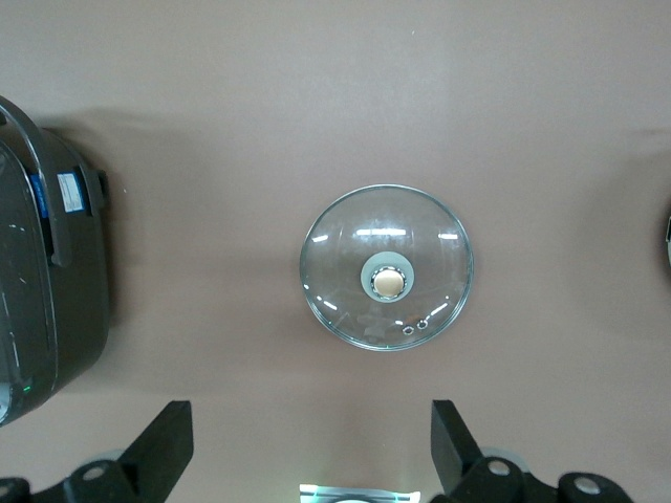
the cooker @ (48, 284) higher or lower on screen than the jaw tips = higher
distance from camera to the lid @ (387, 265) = 552 mm
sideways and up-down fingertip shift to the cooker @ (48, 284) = 307 mm left, 7 mm up
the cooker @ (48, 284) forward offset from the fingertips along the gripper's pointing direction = 276 mm
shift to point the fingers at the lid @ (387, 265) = 75 mm right, 15 mm up
